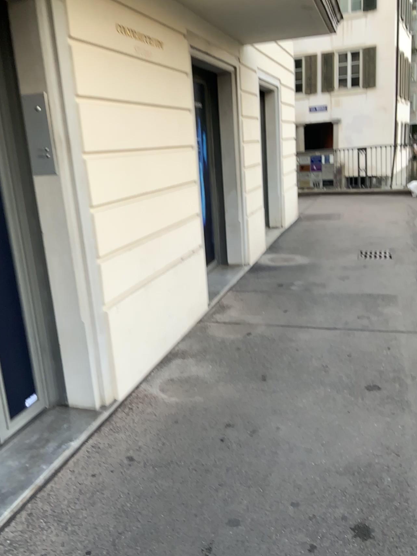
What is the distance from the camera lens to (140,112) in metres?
3.31

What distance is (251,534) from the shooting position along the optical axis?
1938mm

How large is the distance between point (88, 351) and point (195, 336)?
122cm

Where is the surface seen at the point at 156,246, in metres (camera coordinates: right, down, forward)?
(-0.35, -0.21, 3.60)

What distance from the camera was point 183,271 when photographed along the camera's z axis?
4.12 metres

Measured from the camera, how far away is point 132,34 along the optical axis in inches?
126

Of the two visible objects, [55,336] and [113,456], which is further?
[55,336]

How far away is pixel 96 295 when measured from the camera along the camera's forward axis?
9.37ft

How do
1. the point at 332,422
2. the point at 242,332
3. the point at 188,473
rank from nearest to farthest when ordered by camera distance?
the point at 188,473 < the point at 332,422 < the point at 242,332

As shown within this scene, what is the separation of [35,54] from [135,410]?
189cm

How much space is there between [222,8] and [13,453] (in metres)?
3.63

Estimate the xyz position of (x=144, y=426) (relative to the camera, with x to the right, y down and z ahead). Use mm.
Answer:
(-334, 781, 2723)

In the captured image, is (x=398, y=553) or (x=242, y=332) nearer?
(x=398, y=553)

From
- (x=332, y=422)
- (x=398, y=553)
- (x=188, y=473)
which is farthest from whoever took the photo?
(x=332, y=422)

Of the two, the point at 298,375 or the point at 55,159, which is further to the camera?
the point at 298,375

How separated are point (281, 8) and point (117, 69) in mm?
1940

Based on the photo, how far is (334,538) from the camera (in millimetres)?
1894

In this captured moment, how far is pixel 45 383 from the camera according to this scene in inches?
114

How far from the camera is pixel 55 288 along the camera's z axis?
2781 mm

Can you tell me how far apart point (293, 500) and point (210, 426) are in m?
0.68

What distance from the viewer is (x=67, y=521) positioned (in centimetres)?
205

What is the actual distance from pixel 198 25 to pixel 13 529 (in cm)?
394

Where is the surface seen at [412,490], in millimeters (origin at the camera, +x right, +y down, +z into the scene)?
(836, 870, 2120)
